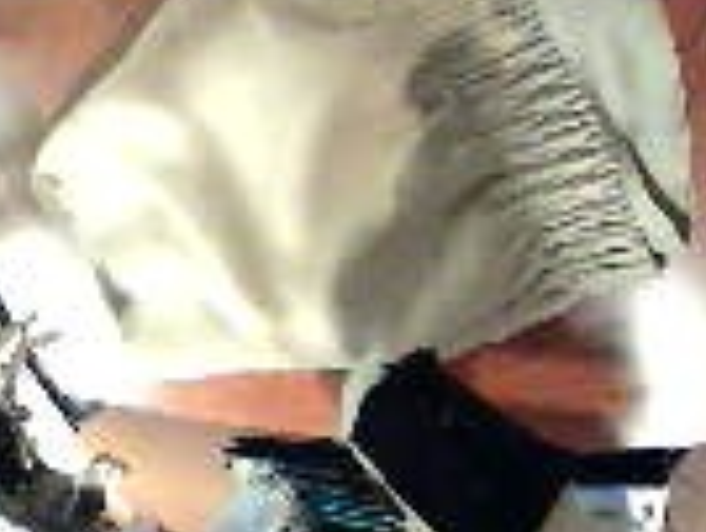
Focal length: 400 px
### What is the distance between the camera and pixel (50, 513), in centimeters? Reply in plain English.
Measured from the camera, pixel (50, 513) is 21 centimeters away.

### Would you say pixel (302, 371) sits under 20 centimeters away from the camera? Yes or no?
no

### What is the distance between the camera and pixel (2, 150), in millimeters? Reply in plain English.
The distance between the lens and pixel (2, 150) is 363 millimeters.

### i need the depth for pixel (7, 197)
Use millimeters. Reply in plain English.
Measured from the camera, pixel (7, 197) is 412 millimeters away.

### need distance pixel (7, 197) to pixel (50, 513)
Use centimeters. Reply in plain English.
Straight-line distance, pixel (7, 197) to pixel (50, 513): 43 centimeters.

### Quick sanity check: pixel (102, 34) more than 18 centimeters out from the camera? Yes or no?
yes

